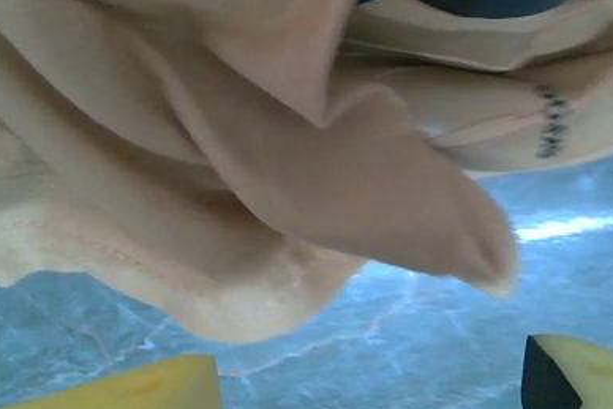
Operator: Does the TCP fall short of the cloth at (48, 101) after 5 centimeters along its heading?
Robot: no
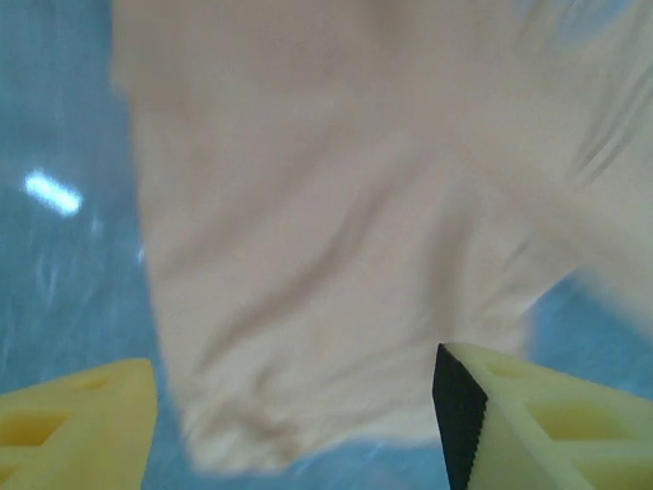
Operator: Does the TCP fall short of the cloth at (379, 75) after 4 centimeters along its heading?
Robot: yes
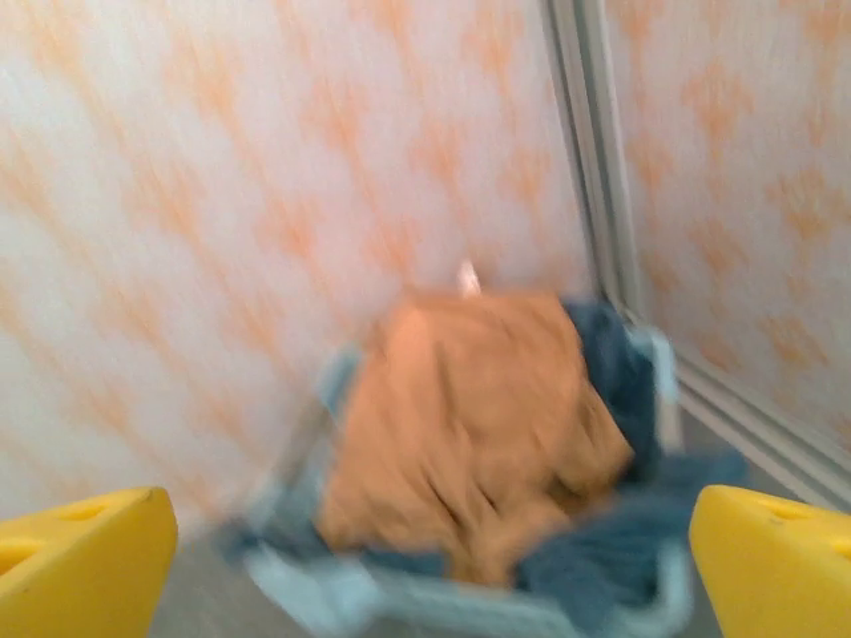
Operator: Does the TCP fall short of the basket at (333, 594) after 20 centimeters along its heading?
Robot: no
